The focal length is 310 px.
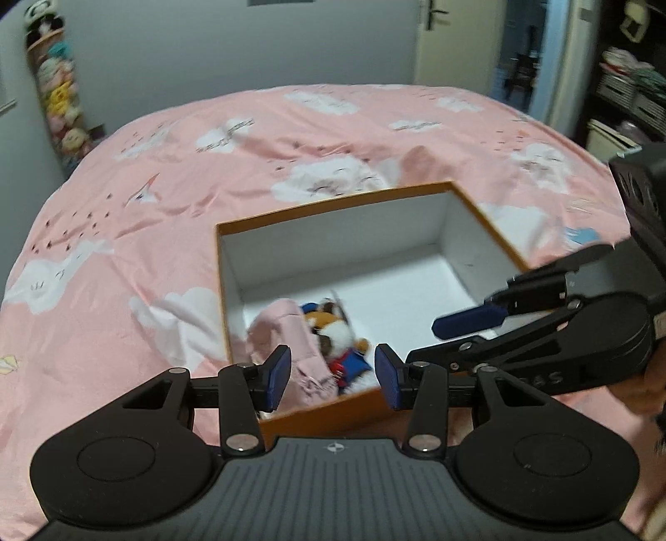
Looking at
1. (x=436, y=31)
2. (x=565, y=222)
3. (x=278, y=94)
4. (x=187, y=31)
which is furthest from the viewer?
(x=436, y=31)

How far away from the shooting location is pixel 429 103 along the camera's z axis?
97.1 centimetres

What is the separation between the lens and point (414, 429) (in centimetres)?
6.3

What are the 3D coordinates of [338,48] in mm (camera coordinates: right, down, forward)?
(29, -1496, 1633)

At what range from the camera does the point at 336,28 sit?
5.003 ft

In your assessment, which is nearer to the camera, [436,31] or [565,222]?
[565,222]

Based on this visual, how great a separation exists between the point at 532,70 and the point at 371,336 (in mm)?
4740

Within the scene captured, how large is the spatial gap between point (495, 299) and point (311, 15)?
2078 mm

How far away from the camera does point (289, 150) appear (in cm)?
63.6

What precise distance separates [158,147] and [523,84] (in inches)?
185.62

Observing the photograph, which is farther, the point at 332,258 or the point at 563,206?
the point at 563,206

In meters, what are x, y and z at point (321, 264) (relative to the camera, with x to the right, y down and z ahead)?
(-0.017, -0.016, 0.399)

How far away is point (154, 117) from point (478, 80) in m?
2.351

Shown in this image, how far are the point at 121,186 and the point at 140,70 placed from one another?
1488 mm

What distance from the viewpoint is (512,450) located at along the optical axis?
51 millimetres

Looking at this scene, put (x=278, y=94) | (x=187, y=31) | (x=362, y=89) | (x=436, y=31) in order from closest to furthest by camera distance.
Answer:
(x=278, y=94)
(x=362, y=89)
(x=187, y=31)
(x=436, y=31)

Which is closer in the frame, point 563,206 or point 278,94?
point 563,206

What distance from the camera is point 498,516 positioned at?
37mm

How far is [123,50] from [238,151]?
1.573 m

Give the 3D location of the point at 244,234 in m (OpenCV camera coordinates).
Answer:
(-0.096, -0.045, 0.324)

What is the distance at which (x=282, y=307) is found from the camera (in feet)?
0.882

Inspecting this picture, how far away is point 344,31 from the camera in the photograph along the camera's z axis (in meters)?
1.552

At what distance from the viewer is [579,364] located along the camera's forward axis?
8.6cm
